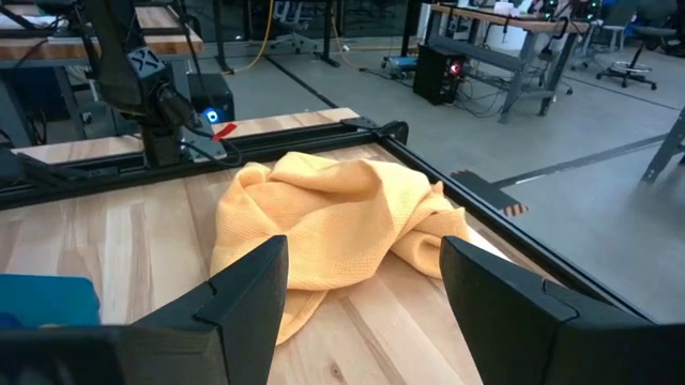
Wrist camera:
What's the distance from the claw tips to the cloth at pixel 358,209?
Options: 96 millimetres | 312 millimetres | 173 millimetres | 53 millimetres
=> 312 millimetres
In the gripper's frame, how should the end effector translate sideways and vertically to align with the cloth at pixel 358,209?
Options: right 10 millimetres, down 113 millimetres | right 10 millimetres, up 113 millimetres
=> right 10 millimetres, down 113 millimetres
